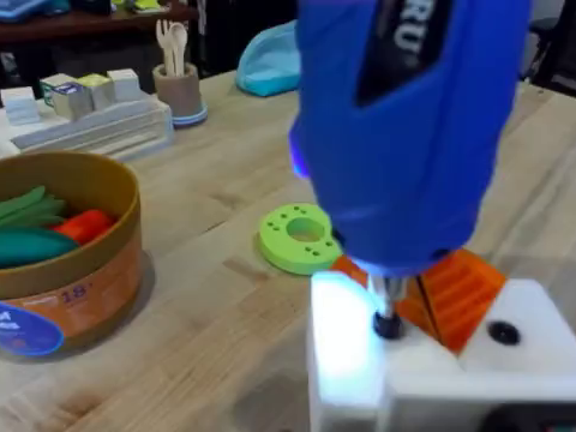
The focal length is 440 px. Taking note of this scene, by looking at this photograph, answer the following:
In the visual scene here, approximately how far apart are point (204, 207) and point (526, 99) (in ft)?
2.114

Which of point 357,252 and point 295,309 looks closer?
point 357,252

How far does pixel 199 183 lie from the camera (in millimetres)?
504

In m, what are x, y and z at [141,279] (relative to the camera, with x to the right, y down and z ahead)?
(-0.119, 0.051, 0.353)

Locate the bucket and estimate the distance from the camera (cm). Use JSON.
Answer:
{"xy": [30, 259], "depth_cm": 26.5}

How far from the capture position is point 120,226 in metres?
0.286

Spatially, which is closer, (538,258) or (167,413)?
(167,413)

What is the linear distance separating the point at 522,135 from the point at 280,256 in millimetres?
487

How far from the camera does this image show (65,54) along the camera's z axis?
2.849 m

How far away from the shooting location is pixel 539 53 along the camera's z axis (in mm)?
1622

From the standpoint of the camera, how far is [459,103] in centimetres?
10.3

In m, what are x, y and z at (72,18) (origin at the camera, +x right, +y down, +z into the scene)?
(-0.647, -0.593, 1.323)

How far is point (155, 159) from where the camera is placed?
0.537 metres

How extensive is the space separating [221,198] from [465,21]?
0.403m

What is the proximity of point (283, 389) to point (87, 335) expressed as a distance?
145 millimetres

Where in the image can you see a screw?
[387, 324]

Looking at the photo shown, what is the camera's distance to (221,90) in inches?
28.20

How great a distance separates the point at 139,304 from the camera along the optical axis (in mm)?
358

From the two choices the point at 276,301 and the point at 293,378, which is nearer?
the point at 293,378
